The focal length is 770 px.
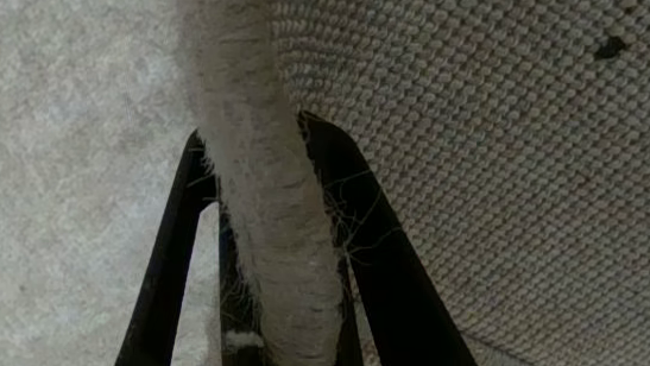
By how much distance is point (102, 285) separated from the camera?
310mm

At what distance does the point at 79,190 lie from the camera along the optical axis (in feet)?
0.931

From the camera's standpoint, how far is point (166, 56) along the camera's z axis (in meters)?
0.261

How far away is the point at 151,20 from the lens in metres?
0.253

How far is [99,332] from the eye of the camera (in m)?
0.323

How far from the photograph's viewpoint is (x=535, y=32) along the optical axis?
0.709 feet

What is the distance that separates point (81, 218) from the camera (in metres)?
0.290

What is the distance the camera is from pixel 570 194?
244 millimetres

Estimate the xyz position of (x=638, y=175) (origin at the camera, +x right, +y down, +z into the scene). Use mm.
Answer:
(92, -2, 248)

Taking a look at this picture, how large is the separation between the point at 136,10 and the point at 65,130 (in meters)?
0.053

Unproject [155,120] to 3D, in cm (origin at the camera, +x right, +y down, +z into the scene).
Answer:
(-6.2, -2.3, 27.3)

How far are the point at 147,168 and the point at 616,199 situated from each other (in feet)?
0.516

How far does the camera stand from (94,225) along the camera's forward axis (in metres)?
0.293

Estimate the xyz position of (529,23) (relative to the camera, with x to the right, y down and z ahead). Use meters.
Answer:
(0.052, -0.042, 0.214)
